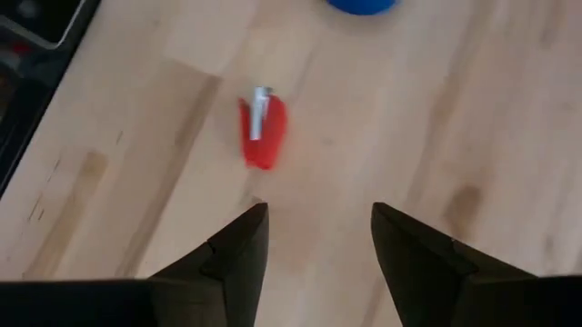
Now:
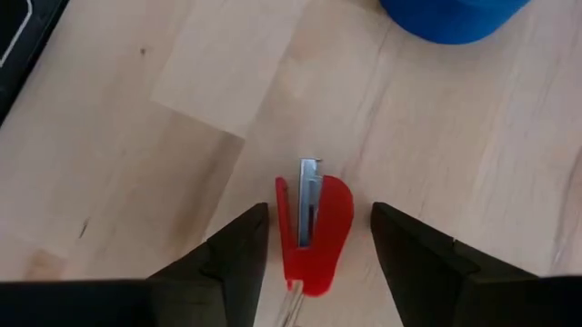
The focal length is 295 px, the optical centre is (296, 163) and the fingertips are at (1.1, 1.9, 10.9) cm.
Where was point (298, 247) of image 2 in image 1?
[252, 138]
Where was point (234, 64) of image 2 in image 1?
[216, 30]
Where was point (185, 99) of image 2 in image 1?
[183, 54]
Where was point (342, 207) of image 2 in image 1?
[282, 117]
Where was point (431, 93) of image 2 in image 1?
[350, 49]
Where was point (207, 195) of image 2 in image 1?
[197, 118]
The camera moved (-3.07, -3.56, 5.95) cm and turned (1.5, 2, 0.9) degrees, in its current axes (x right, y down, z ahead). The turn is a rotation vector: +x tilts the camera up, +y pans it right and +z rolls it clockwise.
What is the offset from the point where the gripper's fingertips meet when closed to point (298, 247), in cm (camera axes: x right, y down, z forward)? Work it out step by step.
In image 1: (252, 138)
Lens distortion: small
With the camera's turn undone = (252, 138) rotated by (-1.5, -2, -0.9) degrees = (241, 146)
Disparity in y = 146 - 247 = -101 px
Pixels from centre = 146 - 163 = -17 px
Depth = (focal length · move down - pixels from centre · move ahead) / disparity = (295 · (-3.56) - (-17) · 5.95) / (-101) = (-1050.2 - (-101.15)) / (-101) = -949.05 / (-101) = 9.4 cm
Right of the camera = (x - centre x) · depth / focal length = (298 - 296) · 9.4 / 295 = 0.1 cm
Down from the camera = (y - centre y) · depth / focal length = (247 - 163) · 9.4 / 295 = 2.7 cm
Offset = (right, down, depth) - fingertips = (0.1, 2.7, 9.4) - (1.1, 1.9, 10.9) = (-1.0, 0.8, -1.5) cm
Would the fingertips close on that exact spot? yes
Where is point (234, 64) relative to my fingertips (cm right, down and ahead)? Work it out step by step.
In image 1: (216, 30)
Lens distortion: small
With the camera's turn undone = (216, 30) rotated by (-1.5, -2, -0.9) degrees = (204, 39)
Disparity in x = 204 - 234 = -30 px
Pixels from centre = 204 - 296 = -92 px
Depth = (focal length · move right - pixels from centre · move ahead) / disparity = (295 · (-3.07) - (-92) · 5.95) / (-30) = (-905.65 - (-547.4)) / (-30) = -358.25 / (-30) = 11.9 cm
Right of the camera = (x - centre x) · depth / focal length = (234 - 296) · 11.9 / 295 = -2.5 cm
Down from the camera = (y - centre y) · depth / focal length = (64 - 163) · 11.9 / 295 = -4.0 cm
Offset = (right, down, depth) - fingertips = (-2.5, -4.0, 11.9) - (1.1, 1.9, 10.9) = (-3.6, -5.9, 1.0) cm
Would the fingertips close on that exact spot? no
